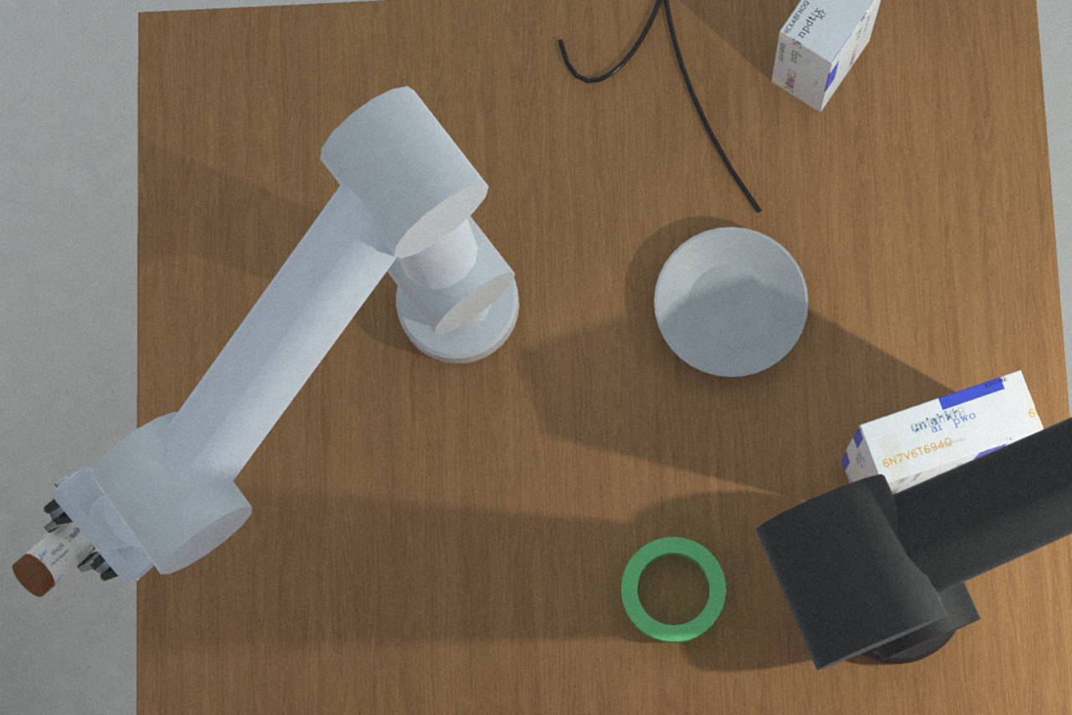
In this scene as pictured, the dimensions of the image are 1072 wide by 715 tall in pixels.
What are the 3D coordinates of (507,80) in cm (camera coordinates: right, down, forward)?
(-3.1, -30.7, 251.8)

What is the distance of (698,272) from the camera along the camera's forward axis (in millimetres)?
2458

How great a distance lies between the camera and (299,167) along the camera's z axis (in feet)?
8.235

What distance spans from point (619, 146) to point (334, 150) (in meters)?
0.631

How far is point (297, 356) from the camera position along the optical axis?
77.49 inches

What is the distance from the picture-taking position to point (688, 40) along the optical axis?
251.6 centimetres

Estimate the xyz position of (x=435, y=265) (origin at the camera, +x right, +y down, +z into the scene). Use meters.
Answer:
(-0.095, -0.086, 2.132)

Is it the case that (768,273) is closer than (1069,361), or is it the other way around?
(768,273)

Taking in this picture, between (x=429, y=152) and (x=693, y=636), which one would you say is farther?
(x=693, y=636)

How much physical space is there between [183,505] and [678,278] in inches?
26.97

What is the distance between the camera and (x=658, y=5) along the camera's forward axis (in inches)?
99.24

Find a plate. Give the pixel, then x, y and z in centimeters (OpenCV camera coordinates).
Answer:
(731, 301), at (21.1, -6.0, 245.2)

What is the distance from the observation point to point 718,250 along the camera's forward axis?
245.6 centimetres

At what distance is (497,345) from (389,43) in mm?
371

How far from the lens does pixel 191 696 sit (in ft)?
7.877

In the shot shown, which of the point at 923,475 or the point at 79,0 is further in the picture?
the point at 79,0

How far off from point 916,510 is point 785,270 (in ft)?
2.542

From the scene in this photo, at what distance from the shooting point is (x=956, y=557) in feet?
5.545
